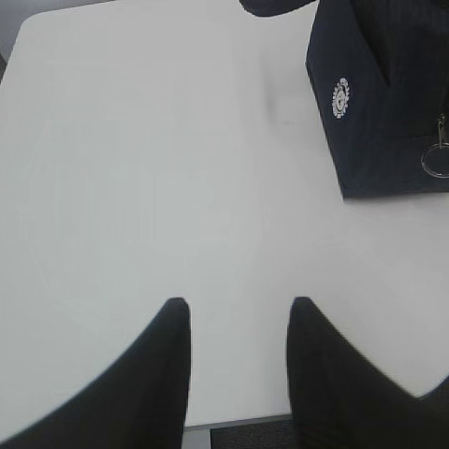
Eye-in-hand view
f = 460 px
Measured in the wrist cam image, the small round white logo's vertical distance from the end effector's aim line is 3.1 centimeters up.
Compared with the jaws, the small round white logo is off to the right.
